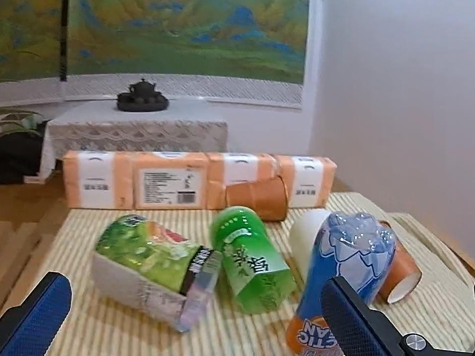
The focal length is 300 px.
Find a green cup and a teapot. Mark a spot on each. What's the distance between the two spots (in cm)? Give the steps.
Green cup: at (252, 261), depth: about 27.8 cm
Teapot: at (143, 96), depth: about 133.3 cm
Difference across the image: about 55.9 cm
Depth difference = 133.3 - 27.8 = 105.5 cm
Total distance = sqrt(difference across the image^2 + depth difference^2) = sqrt(55.9^2 + 105.5^2) = 119.4 cm
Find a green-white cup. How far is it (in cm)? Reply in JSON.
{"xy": [153, 269], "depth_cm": 23.9}
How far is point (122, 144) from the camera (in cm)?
113.3
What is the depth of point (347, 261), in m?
0.189
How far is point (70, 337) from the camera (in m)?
0.237
